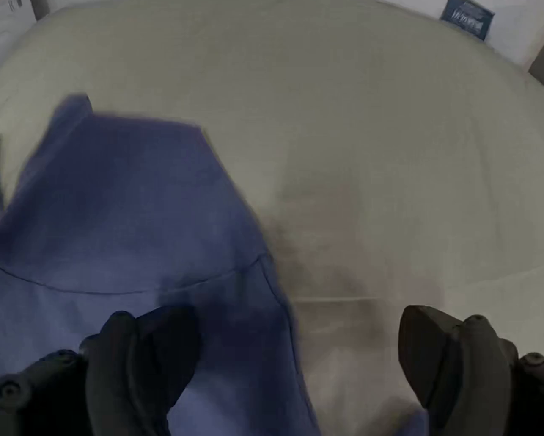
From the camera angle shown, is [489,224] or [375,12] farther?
[375,12]

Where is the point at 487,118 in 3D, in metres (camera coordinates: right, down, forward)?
(0.240, -0.108, 0.179)

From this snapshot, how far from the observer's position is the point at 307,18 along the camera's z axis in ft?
0.894

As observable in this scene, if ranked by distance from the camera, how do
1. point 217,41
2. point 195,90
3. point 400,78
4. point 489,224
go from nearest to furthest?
point 489,224 < point 195,90 < point 400,78 < point 217,41

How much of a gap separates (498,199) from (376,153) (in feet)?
0.372

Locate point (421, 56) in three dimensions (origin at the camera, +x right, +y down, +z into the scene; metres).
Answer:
(0.203, -0.223, 0.237)

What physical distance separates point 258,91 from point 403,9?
61.0 centimetres

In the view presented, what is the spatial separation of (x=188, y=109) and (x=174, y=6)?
367 millimetres

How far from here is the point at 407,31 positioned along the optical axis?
0.289m

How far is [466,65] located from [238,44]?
363 mm

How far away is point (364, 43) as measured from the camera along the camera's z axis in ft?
0.775

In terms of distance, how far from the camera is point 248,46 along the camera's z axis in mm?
213

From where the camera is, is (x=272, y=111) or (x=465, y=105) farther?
(x=465, y=105)

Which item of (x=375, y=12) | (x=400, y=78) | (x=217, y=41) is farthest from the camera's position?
(x=375, y=12)

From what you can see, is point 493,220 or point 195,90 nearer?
point 493,220

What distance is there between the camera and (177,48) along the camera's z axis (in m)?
0.213

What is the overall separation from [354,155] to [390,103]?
0.263 ft

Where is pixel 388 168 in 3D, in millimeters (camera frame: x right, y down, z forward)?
(75, -32, 142)

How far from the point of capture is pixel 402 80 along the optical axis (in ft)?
0.644

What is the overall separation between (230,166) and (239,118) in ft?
0.138

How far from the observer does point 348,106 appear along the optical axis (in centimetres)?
16.8

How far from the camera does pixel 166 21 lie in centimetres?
26.4

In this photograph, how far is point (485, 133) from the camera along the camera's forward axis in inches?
6.53
